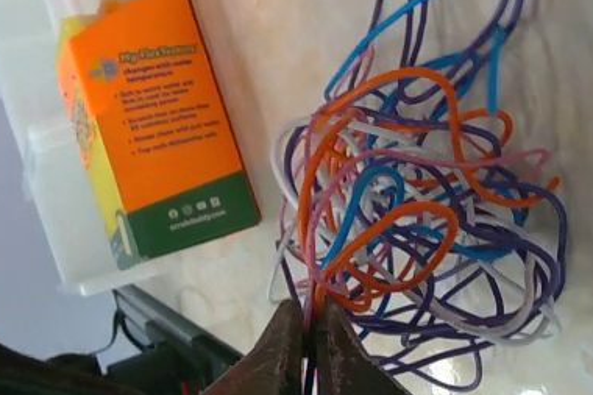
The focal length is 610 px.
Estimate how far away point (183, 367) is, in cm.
55.6
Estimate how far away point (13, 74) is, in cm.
54.7
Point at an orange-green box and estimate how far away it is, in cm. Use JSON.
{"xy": [136, 78], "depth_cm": 30.0}
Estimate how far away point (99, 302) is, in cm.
84.4
